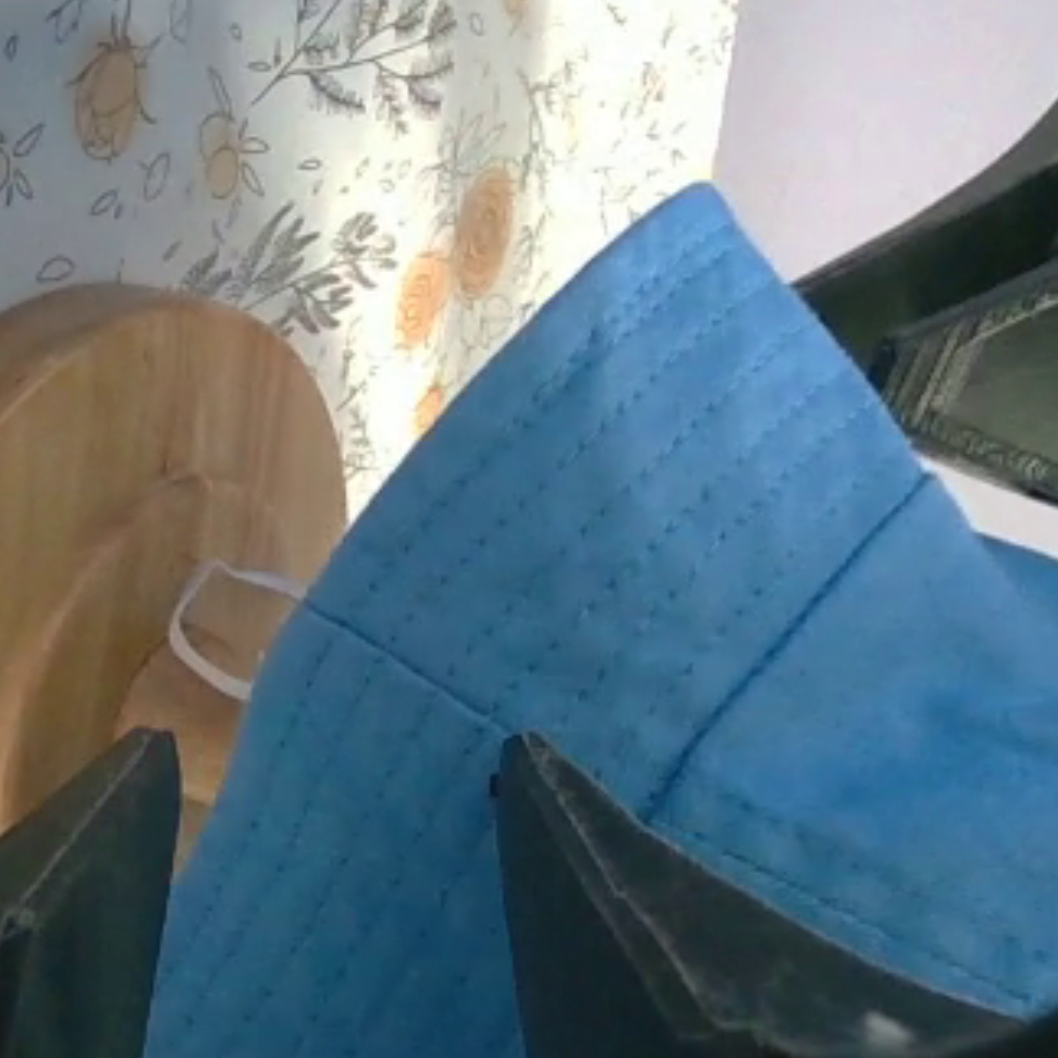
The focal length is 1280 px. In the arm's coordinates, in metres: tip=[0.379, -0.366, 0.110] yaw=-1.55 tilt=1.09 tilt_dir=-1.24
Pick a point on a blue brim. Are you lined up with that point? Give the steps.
Blue brim: pixel (782, 769)
Going straight down, the gripper lands at: (332, 747)
Error right in the image ~ 0.023 m
Error up in the image ~ -0.001 m
Image right, in the arm's axes = (cos(yaw), sin(yaw)) = (cos(-1.55), sin(-1.55)) = (0.021, -1.000)
Image up, in the arm's axes = (-sin(yaw), cos(yaw)) = (1.000, 0.021)
Move = error right * image right + error up * image up = 0.023 * (0.021, -1.000) + (-0.001) * (1.000, 0.021) = (-0.001, -0.023) m
Goal = tip + move = (0.379, -0.366) + (-0.001, -0.023) = (0.378, -0.389) m
Length of the move = sqrt((-0.001)**2 + (-0.023)**2) = 0.023 m
Lined up (within 0.02 m)? 0.023 >= 0.02, so no
